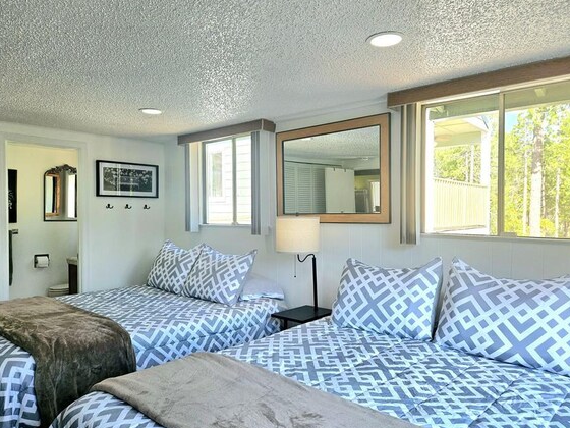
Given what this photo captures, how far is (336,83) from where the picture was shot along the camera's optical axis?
2757mm

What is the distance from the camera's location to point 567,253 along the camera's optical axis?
2.36 meters

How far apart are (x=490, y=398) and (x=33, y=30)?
100 inches

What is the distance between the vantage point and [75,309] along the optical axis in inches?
120

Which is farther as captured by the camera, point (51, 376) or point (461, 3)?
point (51, 376)

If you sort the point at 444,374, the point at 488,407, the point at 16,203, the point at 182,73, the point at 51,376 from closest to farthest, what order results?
the point at 488,407
the point at 444,374
the point at 51,376
the point at 182,73
the point at 16,203

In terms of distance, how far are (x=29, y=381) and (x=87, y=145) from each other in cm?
292

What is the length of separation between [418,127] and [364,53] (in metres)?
0.90

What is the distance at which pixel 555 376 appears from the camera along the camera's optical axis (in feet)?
5.86

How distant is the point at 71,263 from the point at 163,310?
2803mm

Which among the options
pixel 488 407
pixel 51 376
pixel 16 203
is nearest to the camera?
pixel 488 407

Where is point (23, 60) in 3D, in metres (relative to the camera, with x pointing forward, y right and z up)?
(2.33, -1.46, 0.86)

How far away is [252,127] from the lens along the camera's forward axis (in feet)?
12.9

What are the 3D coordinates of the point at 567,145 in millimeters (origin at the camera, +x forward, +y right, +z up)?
(2417, 1671, 406)

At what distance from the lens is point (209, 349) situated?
2.95m

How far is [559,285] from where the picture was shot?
199 centimetres

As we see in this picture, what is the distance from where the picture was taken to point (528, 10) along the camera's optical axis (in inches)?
69.1

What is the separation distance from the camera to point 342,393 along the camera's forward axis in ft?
5.31

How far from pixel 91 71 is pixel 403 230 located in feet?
7.53

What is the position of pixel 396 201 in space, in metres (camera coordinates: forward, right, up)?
(3.10, 0.84, 0.10)

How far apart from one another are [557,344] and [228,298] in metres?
2.27

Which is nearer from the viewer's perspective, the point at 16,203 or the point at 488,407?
the point at 488,407

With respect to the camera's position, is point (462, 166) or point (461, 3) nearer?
point (461, 3)
